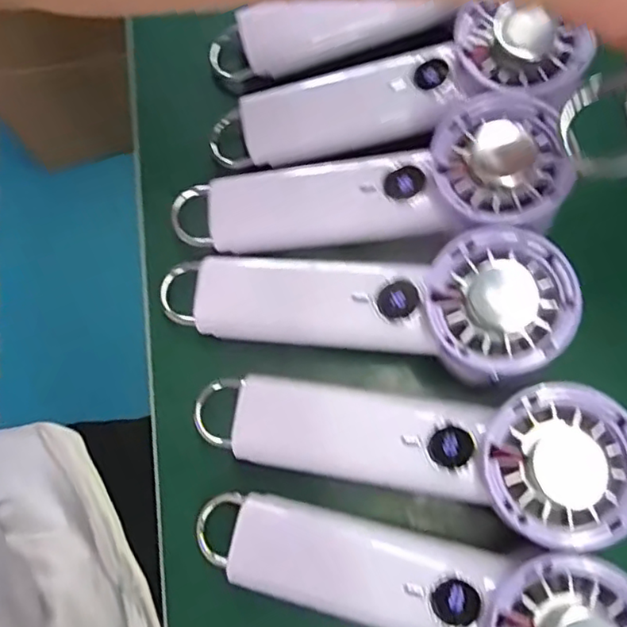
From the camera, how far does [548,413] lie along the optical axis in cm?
25.5

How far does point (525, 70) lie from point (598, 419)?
0.543ft

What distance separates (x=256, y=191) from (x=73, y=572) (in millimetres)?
256

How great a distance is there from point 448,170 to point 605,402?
12.3cm

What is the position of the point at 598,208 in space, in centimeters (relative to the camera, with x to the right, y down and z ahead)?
(21.4, -7.9, 45.6)

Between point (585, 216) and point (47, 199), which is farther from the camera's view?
point (47, 199)

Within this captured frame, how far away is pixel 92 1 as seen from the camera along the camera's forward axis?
248 mm

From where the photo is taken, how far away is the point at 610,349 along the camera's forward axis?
1.472 ft

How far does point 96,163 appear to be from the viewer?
122.5 cm

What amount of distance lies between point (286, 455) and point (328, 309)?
72 millimetres

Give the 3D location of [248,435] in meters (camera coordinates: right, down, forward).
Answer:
(-0.031, 0.058, 0.290)

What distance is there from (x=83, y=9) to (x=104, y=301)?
99.4 cm

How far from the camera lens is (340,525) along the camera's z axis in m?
0.273

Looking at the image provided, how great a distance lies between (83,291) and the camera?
1.188 m

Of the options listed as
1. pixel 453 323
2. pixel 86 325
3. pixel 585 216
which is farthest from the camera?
pixel 86 325

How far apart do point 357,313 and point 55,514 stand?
25.4cm

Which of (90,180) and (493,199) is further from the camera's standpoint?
(90,180)

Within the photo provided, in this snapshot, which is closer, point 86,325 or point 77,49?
point 77,49

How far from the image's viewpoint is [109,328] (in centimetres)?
117.8

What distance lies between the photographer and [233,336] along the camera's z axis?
306 millimetres

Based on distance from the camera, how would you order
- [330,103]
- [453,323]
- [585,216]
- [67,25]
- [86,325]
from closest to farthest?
[453,323]
[330,103]
[585,216]
[67,25]
[86,325]

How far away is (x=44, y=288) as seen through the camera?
1.189 meters

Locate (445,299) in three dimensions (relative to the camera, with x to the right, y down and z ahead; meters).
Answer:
(0.059, -0.006, 0.270)
